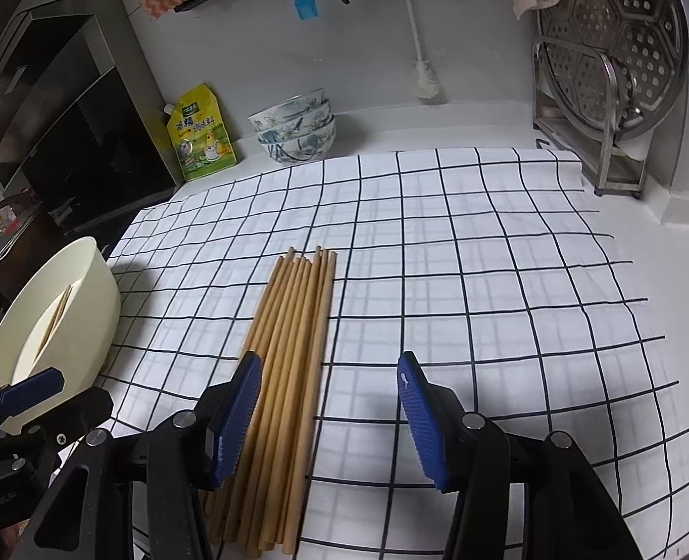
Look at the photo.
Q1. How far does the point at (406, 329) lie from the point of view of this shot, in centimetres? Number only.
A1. 20.9

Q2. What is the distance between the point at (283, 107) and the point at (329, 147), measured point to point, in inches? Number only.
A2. 3.8

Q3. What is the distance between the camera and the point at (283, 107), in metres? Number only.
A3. 0.343

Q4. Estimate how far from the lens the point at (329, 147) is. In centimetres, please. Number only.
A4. 41.9

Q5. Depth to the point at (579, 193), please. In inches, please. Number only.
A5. 10.3

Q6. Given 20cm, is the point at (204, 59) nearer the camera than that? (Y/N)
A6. N

